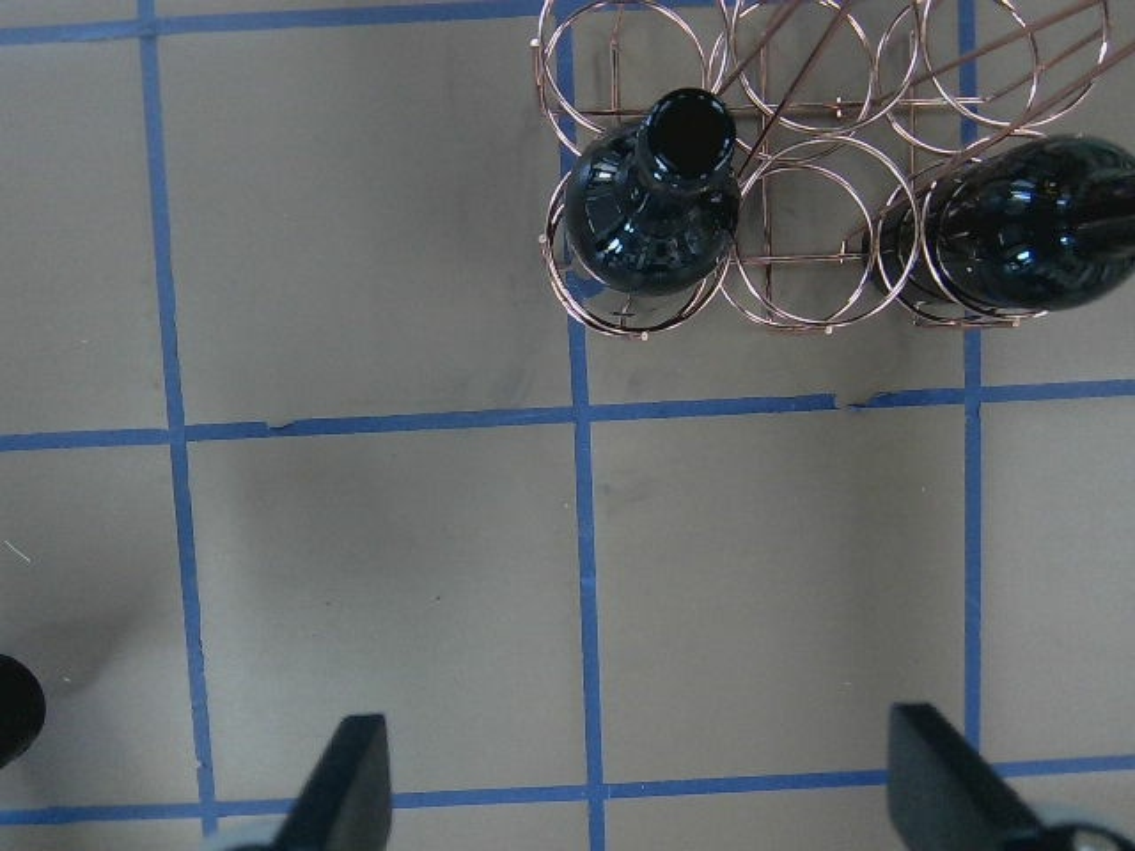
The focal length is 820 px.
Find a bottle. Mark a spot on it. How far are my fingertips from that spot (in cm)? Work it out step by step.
Where the fingertips would meet: pixel (633, 728), depth ≈ 16.0 cm
Bottle: pixel (628, 240), depth ≈ 31.6 cm
Ahead = object depth − fingertip depth = 31.6 − 16.0 = 15.6 cm
Right of the fingertips ≈ 0.9 cm
Down from the fingertips ≈ -12.9 cm
Distance = √(ahead² + right² + down²) = √(15.6² + 0.9² + (-12.9)²) = 20.3 cm
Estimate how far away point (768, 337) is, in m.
0.494
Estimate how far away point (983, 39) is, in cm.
48.0
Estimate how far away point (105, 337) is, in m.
0.489
